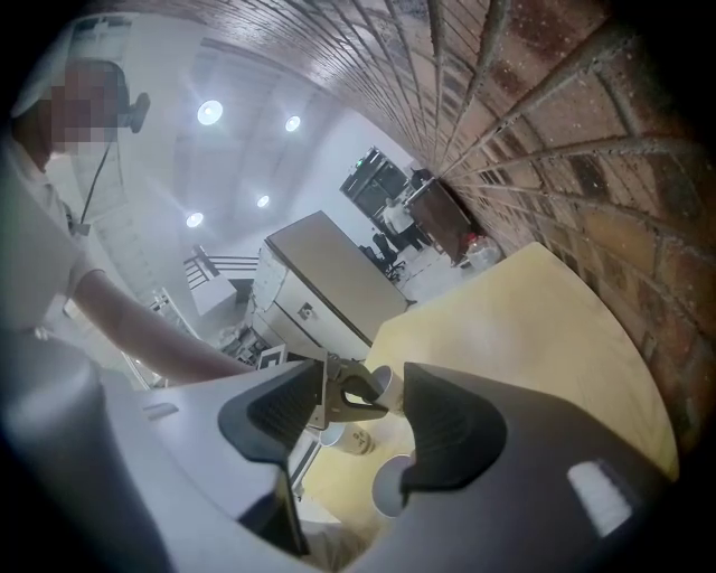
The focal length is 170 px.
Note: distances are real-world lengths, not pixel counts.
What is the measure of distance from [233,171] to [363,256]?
478.7cm

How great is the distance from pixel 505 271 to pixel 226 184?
6.018m

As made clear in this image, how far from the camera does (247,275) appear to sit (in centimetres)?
413.8

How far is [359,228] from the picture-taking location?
18.968 feet

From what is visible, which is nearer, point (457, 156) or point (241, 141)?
point (457, 156)

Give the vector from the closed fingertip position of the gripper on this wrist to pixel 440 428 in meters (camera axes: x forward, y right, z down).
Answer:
(-0.050, 0.044, 0.014)

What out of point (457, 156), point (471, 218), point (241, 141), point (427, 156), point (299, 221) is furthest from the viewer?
point (241, 141)

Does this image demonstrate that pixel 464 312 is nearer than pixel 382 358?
Yes

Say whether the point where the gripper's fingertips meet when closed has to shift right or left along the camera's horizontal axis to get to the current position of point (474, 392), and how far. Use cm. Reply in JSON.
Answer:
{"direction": "right", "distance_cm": 5.0}

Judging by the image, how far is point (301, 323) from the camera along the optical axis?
2226 millimetres

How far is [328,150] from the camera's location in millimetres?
4899

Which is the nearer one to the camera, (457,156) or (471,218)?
(457,156)

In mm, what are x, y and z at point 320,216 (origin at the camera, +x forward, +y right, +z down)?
(2124, -484, -815)

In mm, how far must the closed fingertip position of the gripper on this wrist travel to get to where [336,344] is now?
2171

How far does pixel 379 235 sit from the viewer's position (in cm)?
413.8

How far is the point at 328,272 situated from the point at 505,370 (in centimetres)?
175.8

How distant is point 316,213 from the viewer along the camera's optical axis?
6.901 feet

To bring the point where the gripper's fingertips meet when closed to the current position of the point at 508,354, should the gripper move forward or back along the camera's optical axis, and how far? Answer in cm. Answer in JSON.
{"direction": "forward", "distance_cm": 10.6}

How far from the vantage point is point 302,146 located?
496.4 cm

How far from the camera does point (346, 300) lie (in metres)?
1.828

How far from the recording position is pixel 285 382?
0.066 m

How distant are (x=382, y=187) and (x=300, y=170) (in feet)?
10.040

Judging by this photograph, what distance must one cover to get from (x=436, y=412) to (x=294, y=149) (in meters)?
7.143

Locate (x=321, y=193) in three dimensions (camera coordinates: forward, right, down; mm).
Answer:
(5589, -1272, -3046)

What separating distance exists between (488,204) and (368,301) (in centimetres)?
157.5

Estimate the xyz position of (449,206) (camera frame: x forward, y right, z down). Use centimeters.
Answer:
(152.1, 93.5, -73.2)

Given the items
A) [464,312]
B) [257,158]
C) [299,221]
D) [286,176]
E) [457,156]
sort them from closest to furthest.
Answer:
1. [464,312]
2. [457,156]
3. [299,221]
4. [257,158]
5. [286,176]
